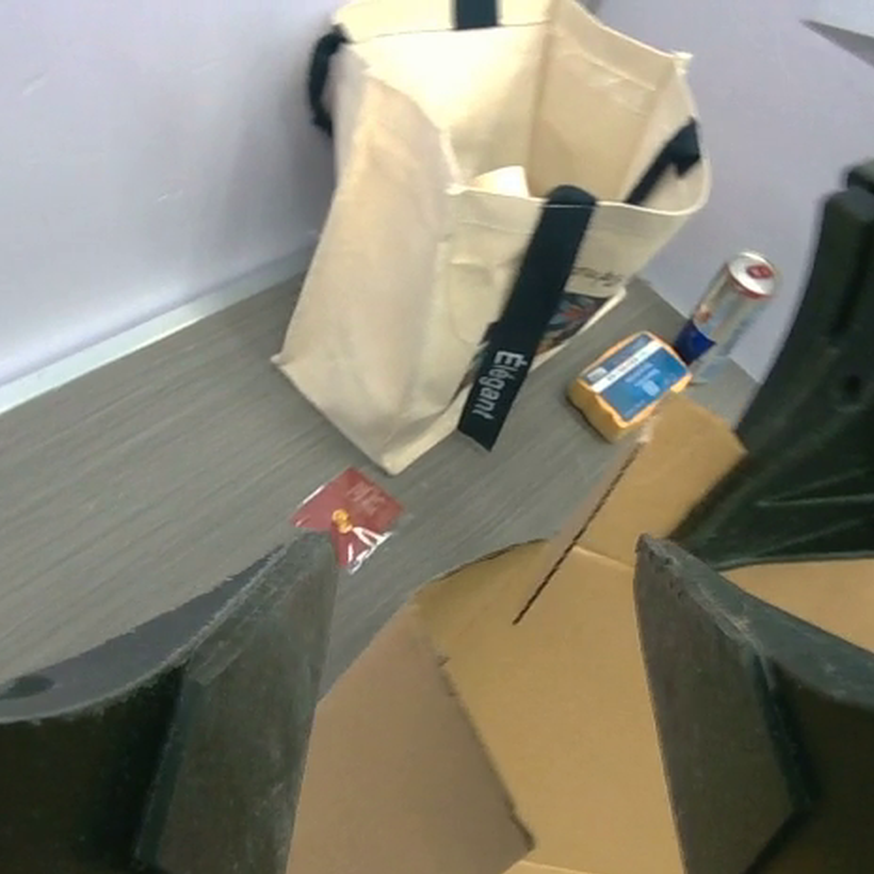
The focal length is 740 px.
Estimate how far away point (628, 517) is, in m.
0.225
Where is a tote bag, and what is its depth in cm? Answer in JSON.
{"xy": [449, 277], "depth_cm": 46.8}
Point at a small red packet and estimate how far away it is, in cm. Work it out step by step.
Position in the image: (349, 509)
Endpoints: (318, 488), (380, 543)
Span in the image = √((380 - 318)² + (543 - 488)²) = 83 px
True span ≈ 6.6 cm
Distance from the camera = focal length · true span / span in the image = 740 · 6.6 / 83 = 58.8 cm
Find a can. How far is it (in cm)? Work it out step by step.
Position in the image: (743, 287)
Endpoints: (689, 365), (763, 258)
Span in the image = √((763 - 689)² + (365 - 258)²) = 130 px
True span ≈ 11.8 cm
Distance from the camera = focal length · true span / span in the image = 740 · 11.8 / 130 = 67.2 cm
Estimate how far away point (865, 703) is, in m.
0.062
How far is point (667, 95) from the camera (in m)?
0.556
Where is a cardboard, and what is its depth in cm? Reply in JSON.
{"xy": [532, 639], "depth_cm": 24.5}
